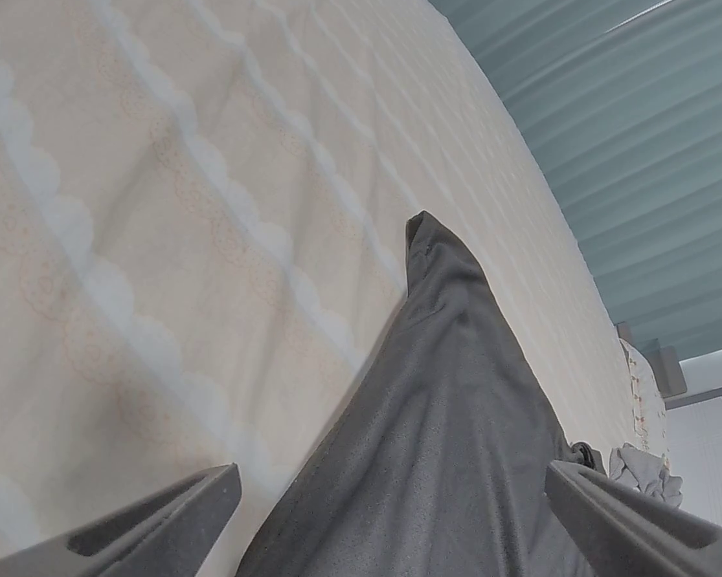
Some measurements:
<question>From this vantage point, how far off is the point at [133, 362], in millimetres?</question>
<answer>Close to 108 mm.</answer>
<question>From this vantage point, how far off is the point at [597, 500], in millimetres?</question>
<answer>Close to 60 mm.</answer>
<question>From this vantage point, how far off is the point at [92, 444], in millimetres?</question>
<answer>Close to 89 mm.</answer>
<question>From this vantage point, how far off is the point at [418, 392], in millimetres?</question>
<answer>Close to 189 mm.</answer>
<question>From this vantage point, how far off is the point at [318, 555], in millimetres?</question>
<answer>Close to 116 mm.</answer>
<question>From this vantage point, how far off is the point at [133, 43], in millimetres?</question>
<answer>Close to 141 mm.</answer>
